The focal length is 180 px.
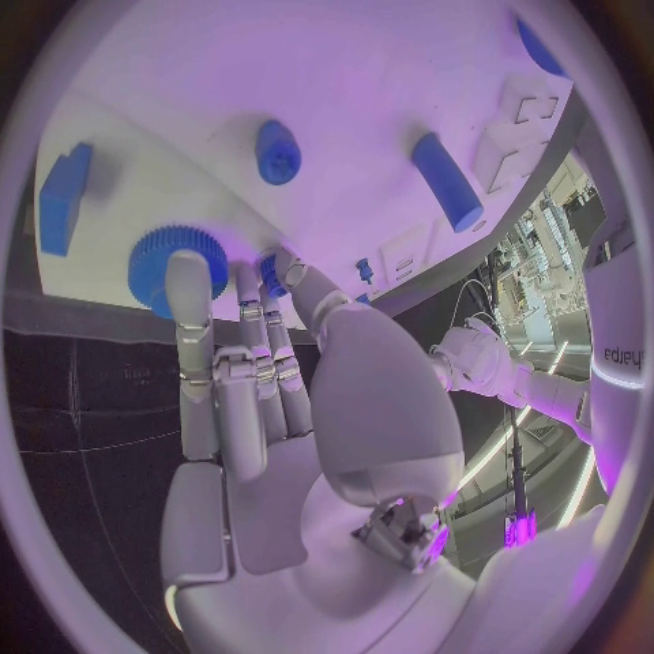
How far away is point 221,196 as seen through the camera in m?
0.071

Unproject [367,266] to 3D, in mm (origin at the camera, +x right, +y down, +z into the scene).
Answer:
(48, -50, 182)

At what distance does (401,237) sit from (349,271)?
0.202ft

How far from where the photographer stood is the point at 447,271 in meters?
0.372

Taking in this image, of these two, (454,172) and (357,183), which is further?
(357,183)

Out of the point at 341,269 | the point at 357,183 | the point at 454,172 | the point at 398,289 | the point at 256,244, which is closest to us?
the point at 454,172

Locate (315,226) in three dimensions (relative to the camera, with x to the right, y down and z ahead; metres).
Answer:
(-0.003, -0.047, 0.102)

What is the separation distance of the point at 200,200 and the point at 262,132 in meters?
0.043

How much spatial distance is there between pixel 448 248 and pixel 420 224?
12.9 cm

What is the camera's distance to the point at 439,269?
31.9 cm

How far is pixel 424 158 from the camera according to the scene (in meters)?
0.064

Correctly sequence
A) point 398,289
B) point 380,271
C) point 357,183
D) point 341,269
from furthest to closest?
point 398,289 > point 380,271 > point 341,269 > point 357,183

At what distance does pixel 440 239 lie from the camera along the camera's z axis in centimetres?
18.8

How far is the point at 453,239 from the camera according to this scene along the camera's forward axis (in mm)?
199

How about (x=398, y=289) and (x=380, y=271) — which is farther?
(x=398, y=289)

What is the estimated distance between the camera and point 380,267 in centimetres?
21.5

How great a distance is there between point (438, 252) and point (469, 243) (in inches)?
3.30

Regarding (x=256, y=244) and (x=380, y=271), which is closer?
(x=256, y=244)

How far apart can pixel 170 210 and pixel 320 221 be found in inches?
3.16

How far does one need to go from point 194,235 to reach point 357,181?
0.087 m

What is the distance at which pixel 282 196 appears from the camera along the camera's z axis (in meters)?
0.074

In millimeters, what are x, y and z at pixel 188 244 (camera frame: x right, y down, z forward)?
(-65, -32, 73)

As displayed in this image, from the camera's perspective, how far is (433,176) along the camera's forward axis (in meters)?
0.063
